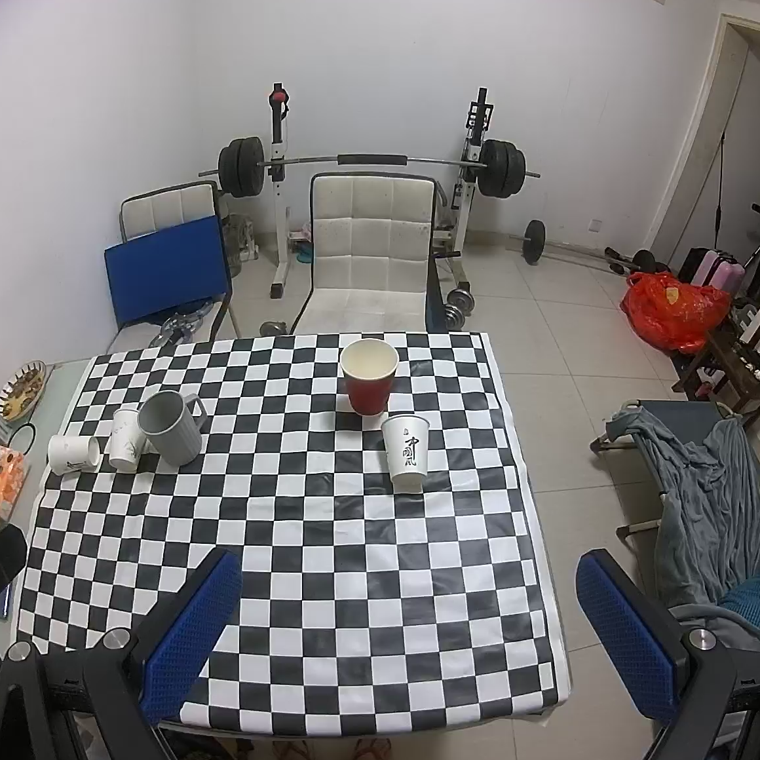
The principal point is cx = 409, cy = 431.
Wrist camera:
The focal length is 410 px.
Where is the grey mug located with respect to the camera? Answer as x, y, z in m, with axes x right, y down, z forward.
(-0.412, -0.020, 0.577)
